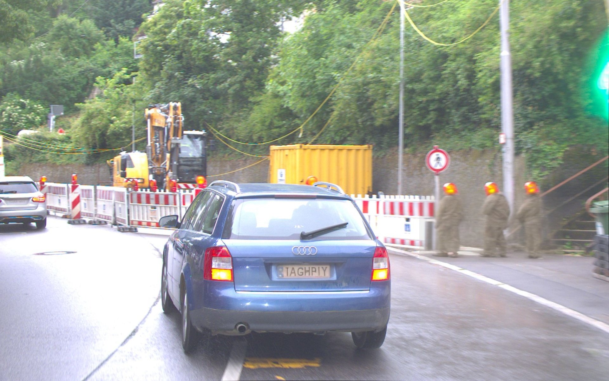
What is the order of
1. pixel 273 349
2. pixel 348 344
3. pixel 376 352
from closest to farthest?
pixel 348 344 < pixel 376 352 < pixel 273 349

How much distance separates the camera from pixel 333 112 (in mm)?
35610

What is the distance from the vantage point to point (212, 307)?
322 inches

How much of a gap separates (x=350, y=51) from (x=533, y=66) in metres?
10.5

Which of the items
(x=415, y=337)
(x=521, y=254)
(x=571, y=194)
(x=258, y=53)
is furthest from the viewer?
(x=258, y=53)

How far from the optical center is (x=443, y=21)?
87.1ft

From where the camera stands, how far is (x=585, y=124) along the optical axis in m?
21.8

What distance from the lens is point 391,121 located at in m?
30.0

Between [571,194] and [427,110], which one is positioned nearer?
[571,194]

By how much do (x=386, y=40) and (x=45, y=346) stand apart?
22.7 metres

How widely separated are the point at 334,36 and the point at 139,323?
24580mm

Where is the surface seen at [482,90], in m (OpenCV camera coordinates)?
(4.20, -2.21, 25.35)

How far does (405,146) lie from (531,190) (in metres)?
9.16

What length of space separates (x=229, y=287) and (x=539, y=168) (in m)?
14.6

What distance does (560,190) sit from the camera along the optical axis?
21066 millimetres

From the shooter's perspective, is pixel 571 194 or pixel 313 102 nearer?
pixel 571 194

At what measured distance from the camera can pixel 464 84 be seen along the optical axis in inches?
1025

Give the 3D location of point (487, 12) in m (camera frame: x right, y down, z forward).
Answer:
(4.18, -3.92, 24.61)

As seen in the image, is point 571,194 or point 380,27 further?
point 380,27

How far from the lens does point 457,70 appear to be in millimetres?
25801

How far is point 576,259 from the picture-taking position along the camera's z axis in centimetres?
1830

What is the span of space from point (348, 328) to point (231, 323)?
873 millimetres

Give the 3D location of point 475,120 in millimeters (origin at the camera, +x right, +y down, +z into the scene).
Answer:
(4252, -1621, 26683)
